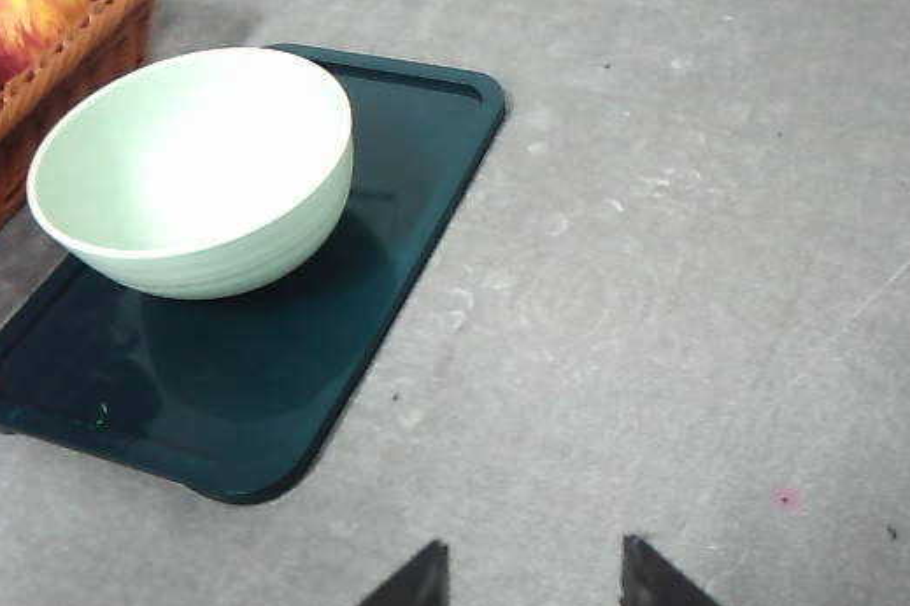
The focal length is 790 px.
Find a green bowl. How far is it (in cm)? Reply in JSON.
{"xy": [199, 167], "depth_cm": 38.4}
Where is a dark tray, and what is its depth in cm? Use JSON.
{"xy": [386, 270], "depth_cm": 36.2}
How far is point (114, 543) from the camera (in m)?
0.298
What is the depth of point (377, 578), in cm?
28.4
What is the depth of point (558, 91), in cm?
43.5
